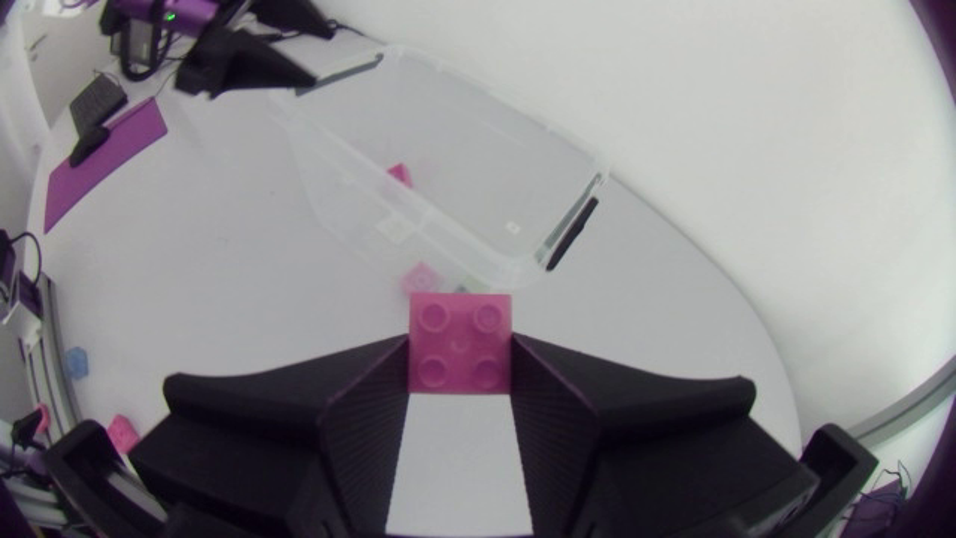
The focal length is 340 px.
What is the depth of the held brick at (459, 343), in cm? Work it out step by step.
Real size ≈ 3.0 cm
Endpoints: (458, 393), (461, 293)
Size in pixels = √((461 - 458)² + (393 - 293)²) = 100 px
Distance = focal length · real size / size in pixels = 340 · 3.0 / 100 = 10.2 cm
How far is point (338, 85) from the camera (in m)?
0.317
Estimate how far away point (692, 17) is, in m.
0.326
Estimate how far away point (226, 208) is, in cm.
36.7
